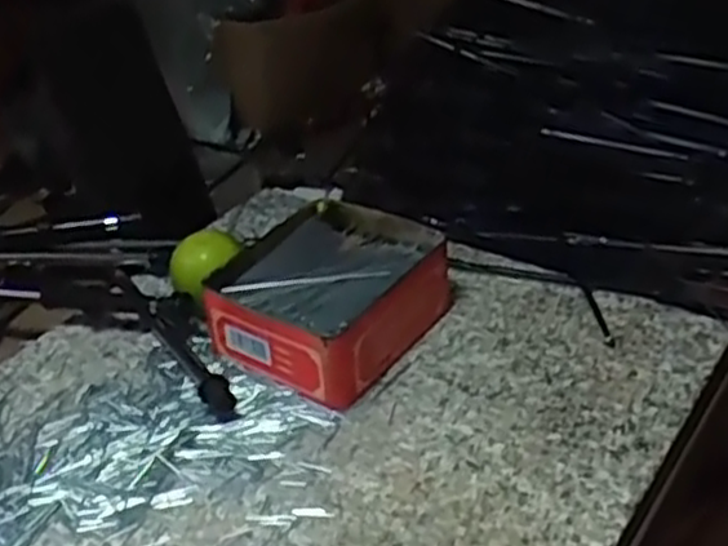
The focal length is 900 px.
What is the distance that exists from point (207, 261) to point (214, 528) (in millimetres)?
178

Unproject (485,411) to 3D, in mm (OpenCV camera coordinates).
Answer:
(64, 73, 475)

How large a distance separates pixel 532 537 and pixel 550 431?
70mm

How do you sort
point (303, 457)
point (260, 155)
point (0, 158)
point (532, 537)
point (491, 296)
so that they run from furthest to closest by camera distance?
point (260, 155) → point (0, 158) → point (491, 296) → point (303, 457) → point (532, 537)

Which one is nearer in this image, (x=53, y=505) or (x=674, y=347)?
(x=53, y=505)

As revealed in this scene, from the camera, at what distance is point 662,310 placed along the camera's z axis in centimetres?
54.0

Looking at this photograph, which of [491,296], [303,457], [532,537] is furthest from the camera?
[491,296]

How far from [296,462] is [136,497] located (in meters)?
0.08

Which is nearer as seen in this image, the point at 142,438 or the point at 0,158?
the point at 142,438

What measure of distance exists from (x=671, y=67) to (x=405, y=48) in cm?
19.4

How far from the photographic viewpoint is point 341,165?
30.74 inches

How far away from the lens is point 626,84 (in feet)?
2.16

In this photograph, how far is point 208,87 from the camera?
2.607 feet

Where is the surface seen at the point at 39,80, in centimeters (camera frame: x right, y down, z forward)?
(-23.4, -13.9, 64.5)

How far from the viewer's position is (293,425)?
1.549 ft

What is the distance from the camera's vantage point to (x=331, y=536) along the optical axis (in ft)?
1.34

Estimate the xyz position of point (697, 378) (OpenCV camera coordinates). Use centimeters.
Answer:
(17.8, 5.7, 48.7)

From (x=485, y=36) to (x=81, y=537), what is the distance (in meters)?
0.48

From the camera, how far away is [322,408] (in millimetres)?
480

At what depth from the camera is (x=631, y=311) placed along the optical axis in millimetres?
543

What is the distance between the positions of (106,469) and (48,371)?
104 mm

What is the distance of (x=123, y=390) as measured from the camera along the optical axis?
0.51 meters

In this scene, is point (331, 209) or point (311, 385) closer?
point (311, 385)
